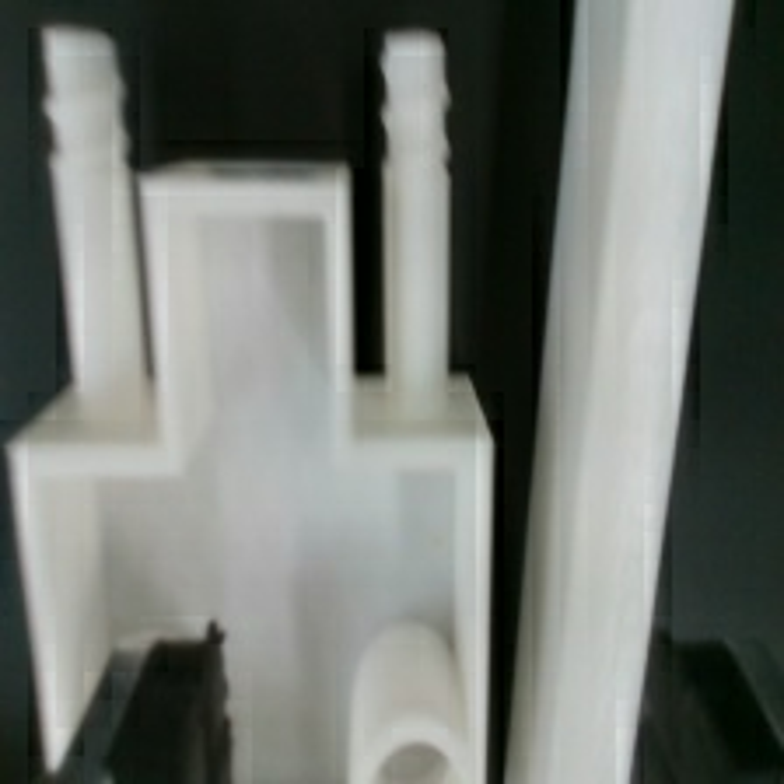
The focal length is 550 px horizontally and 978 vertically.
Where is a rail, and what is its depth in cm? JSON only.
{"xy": [631, 351], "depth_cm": 11.7}
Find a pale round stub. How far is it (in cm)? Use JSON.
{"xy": [414, 719], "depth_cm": 13.5}
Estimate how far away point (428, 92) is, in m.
0.119
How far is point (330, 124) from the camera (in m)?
0.135
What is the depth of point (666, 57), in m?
0.107
